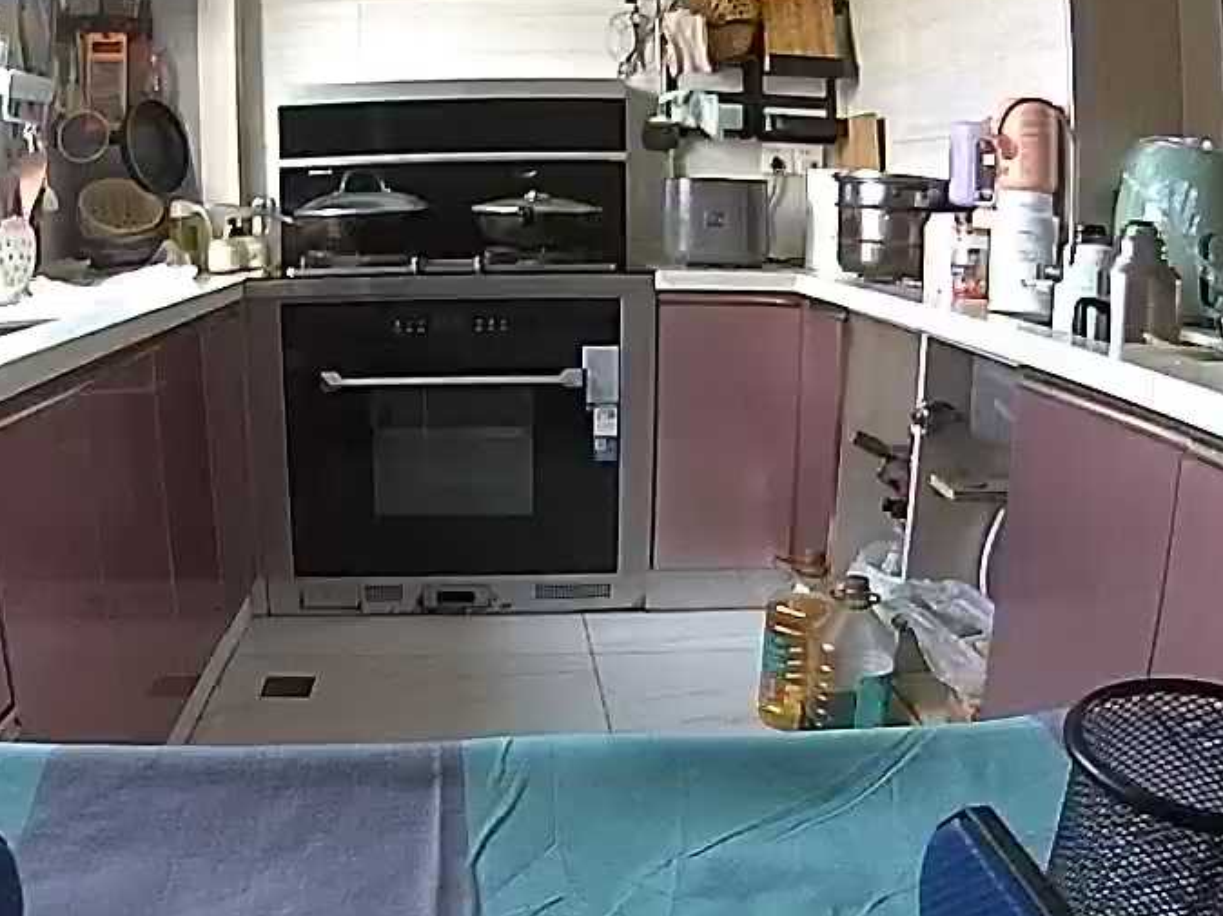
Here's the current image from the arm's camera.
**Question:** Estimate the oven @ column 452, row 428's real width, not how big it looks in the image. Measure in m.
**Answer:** 0.86m

